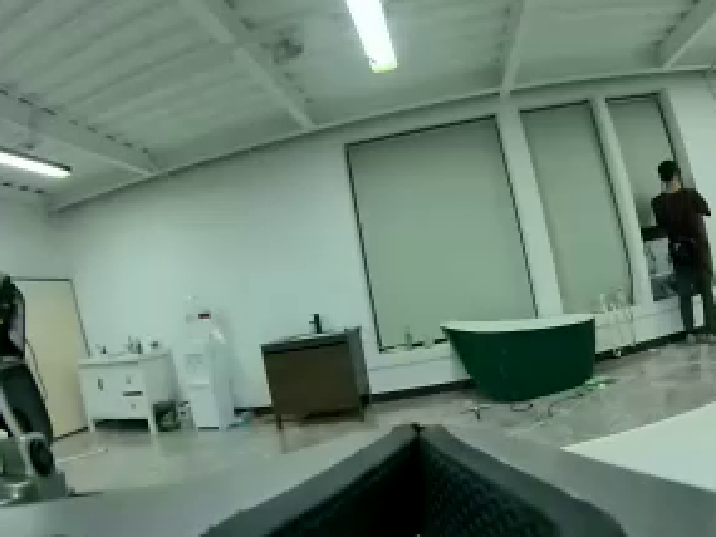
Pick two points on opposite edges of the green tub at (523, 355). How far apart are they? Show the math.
Actual size ≈ 125.7 cm
Edges: (460, 363), (593, 354)
Apparent size = √((593 - 460)² + (363 - 354)²) = 133 px
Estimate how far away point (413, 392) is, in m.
4.026
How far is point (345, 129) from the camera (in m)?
4.460
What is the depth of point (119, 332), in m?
4.384
